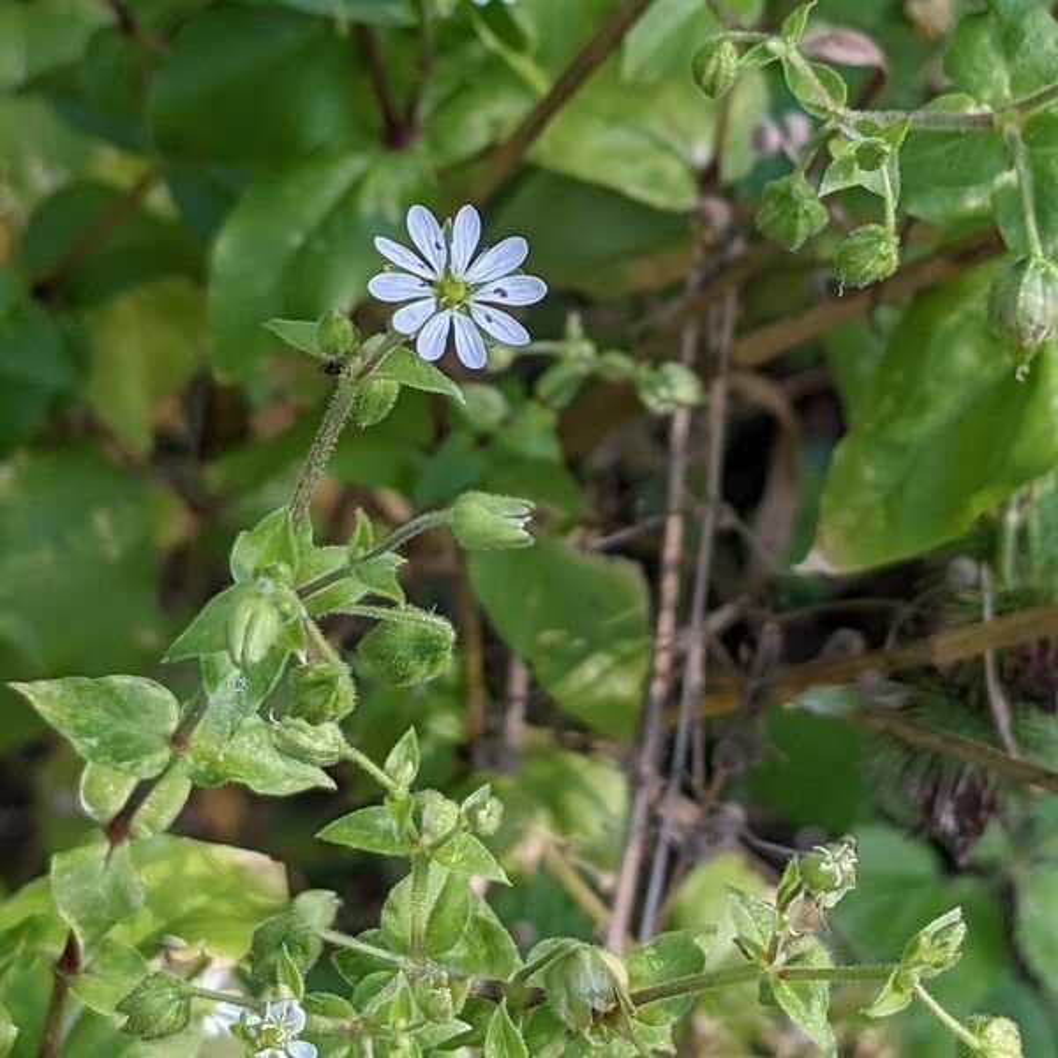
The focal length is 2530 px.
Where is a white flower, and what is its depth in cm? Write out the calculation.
Pixel: (455, 286)
Edge pixels: (376, 242), (528, 332)
Size in the image = sqrt((528 - 376)**2 + (332 - 242)**2) = 177 px
Actual size ~ 1.5 cm
Depth = focal length * actual size / size in the image = 2530 * 1.5 / 177 = 21.4 cm
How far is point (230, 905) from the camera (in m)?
0.24
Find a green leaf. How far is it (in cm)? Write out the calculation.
Pixel: (300, 247)
Edge pixels: (212, 335), (388, 156)
Size in the image = sqrt((388 - 212)**2 + (335 - 156)**2) = 251 px
Actual size ~ 2.9 cm
Depth = focal length * actual size / size in the image = 2530 * 2.9 / 251 = 29.2 cm
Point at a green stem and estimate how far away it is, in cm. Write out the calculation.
Pixel: (695, 984)
Edge pixels: (632, 998), (760, 970)
Size in the image = sqrt((760 - 632)**2 + (998 - 970)**2) = 131 px
Actual size ~ 1.1 cm
Depth = focal length * actual size / size in the image = 2530 * 1.1 / 131 = 21.2 cm
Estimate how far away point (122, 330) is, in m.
0.34
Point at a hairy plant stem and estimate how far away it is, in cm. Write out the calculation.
Pixel: (201, 699)
Edge pixels: (39, 1051), (385, 339)
Size in the image = sqrt((385 - 39)**2 + (1051 - 339)**2) = 792 px
Actual size ~ 6.7 cm
Depth = focal length * actual size / size in the image = 2530 * 6.7 / 792 = 21.4 cm
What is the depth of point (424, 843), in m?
0.21
